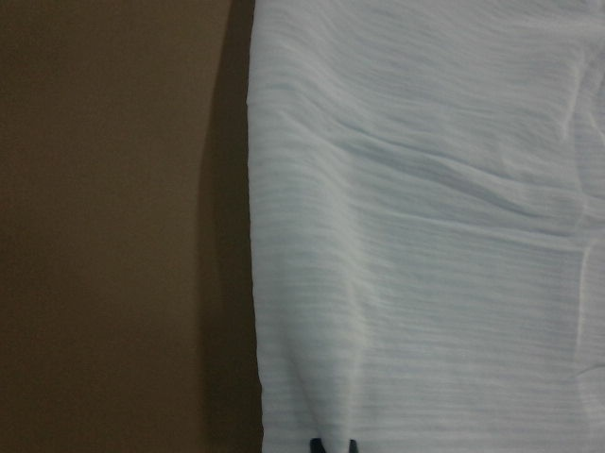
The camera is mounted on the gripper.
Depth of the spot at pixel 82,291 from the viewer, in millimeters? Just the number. 155
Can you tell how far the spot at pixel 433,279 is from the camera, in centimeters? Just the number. 19.4
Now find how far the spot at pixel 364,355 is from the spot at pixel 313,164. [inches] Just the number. 3.1
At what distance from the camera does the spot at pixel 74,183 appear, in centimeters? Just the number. 15.9
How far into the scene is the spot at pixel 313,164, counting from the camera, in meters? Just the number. 0.174
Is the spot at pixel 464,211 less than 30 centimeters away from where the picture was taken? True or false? True
